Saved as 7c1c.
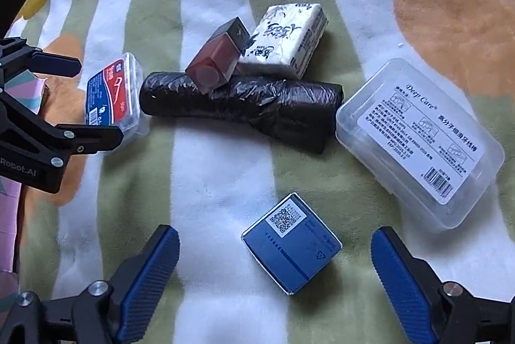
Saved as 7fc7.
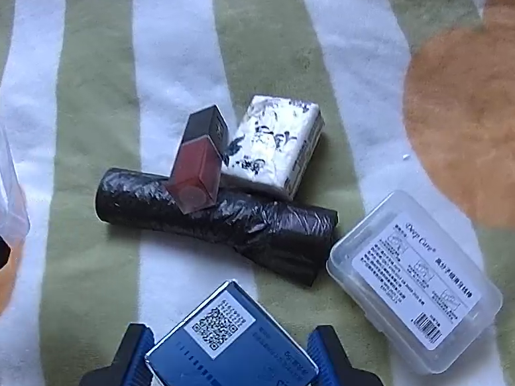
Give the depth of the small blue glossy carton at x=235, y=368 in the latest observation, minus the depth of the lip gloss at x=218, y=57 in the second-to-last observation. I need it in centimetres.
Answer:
-5.8
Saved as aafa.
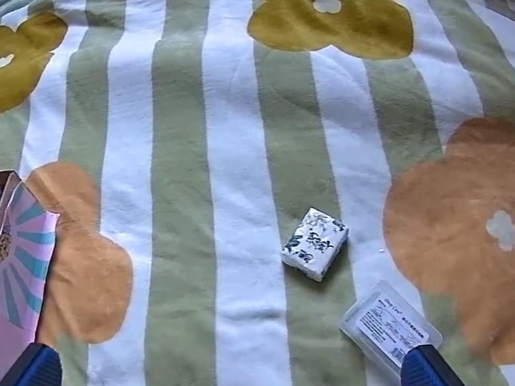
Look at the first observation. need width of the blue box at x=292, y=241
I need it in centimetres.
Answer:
3.5
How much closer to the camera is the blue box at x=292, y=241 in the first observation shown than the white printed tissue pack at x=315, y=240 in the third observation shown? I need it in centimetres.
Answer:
27.4
